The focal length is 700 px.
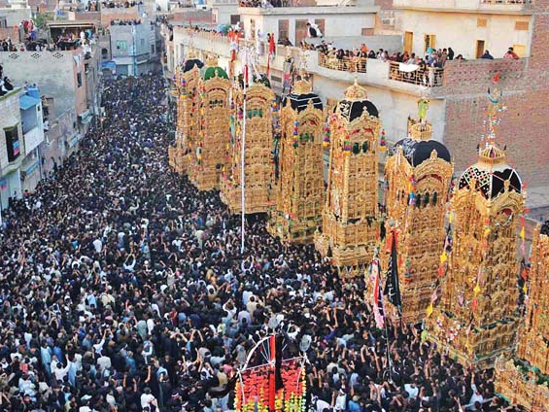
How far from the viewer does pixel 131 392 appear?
467 inches

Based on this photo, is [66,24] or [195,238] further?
[66,24]

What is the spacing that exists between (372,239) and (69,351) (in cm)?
878

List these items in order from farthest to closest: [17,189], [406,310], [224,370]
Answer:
[17,189] > [406,310] > [224,370]

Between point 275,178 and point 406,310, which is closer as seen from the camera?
point 406,310

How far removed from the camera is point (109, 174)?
2621cm

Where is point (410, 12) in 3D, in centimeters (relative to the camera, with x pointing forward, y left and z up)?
(2534, -484, 691)

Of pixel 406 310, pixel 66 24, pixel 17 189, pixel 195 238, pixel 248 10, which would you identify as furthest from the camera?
pixel 66 24

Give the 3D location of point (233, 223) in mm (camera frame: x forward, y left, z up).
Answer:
(21934, 1279, -562)

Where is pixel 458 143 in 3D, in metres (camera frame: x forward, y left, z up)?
(20.34, -5.22, 1.79)

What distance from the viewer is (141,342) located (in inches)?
528

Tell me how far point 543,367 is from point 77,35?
49.0 meters

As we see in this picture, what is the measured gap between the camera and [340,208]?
60.3 feet

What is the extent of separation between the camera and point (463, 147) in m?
20.5

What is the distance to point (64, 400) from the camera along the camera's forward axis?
463 inches

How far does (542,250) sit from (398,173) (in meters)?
4.14

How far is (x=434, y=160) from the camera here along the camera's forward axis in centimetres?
1483

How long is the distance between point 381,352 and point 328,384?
168cm

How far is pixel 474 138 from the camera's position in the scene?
20429mm

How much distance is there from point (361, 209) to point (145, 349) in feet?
24.9

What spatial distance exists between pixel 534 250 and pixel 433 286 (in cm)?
390

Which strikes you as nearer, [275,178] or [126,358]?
[126,358]

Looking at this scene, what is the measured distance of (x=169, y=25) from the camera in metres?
50.9
